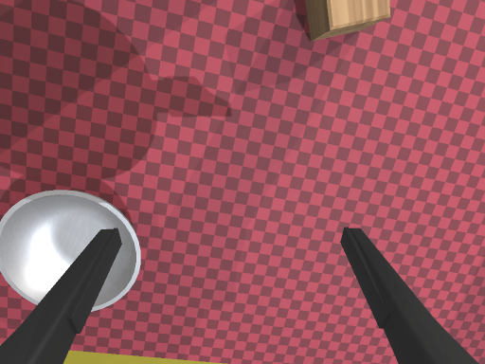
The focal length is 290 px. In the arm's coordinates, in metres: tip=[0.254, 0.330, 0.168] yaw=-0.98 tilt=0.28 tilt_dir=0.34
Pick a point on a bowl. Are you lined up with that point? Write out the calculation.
Bowl: pixel (59, 239)
Spot straight below the gripper: (222, 167)
Error right in the image ≈ -0.116 m
Error up in the image ≈ -0.050 m
Image right, in the arm's axes = (cos(yaw), sin(yaw)) = (cos(-0.98), sin(-0.98)) = (0.557, -0.830)
Image up, in the arm's axes = (-sin(yaw), cos(yaw)) = (0.830, 0.557)
Move = error right × image right + error up × image up = -0.116 × (0.557, -0.830) + (-0.050) × (0.830, 0.557) = (-0.106, 0.068) m
Goal = tip + move = (0.254, 0.330) + (-0.106, 0.068) = (0.148, 0.398) m
Length of the move = √((-0.106)² + 0.068²) = 0.126 m
Lined up (within 0.02 m)? 0.126 ≥ 0.02, so no
